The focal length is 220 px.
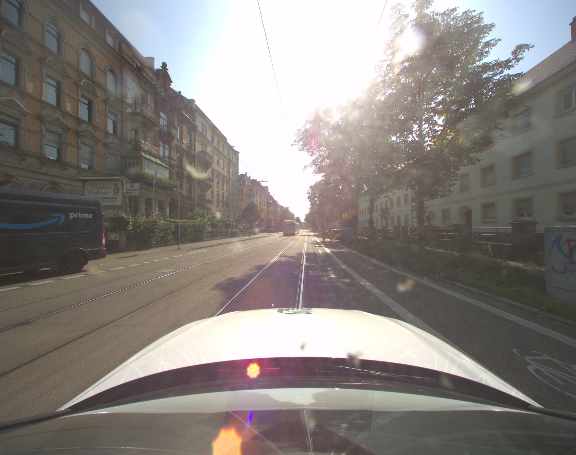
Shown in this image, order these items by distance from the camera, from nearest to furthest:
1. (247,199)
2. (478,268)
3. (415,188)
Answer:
(478,268), (415,188), (247,199)

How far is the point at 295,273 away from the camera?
7365 millimetres

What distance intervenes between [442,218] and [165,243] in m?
27.4

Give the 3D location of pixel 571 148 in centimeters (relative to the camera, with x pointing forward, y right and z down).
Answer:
(1216, 1578, -435)

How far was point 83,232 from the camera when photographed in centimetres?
762

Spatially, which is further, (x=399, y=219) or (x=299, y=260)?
(x=399, y=219)

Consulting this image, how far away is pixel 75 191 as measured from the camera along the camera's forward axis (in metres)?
16.2

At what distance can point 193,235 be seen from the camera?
21269 millimetres

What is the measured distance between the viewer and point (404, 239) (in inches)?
764

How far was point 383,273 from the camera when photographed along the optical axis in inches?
289

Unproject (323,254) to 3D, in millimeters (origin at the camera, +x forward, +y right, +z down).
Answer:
(12762, 1836, 1663)

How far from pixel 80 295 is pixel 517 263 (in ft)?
36.5

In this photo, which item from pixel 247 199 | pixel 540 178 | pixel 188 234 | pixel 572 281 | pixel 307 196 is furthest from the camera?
pixel 247 199

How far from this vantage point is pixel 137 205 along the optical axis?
22.0 metres

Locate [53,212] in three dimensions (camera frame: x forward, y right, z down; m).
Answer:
(6.80, -7.53, -0.43)

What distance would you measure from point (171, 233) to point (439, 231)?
21611 millimetres

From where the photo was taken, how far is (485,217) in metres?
18.1

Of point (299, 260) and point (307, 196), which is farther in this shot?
point (307, 196)

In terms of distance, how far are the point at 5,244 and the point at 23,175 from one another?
1191 cm

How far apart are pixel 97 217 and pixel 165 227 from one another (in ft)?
30.2

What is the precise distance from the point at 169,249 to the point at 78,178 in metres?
8.97

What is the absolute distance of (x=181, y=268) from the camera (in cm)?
849

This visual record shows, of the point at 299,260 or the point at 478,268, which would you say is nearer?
the point at 478,268
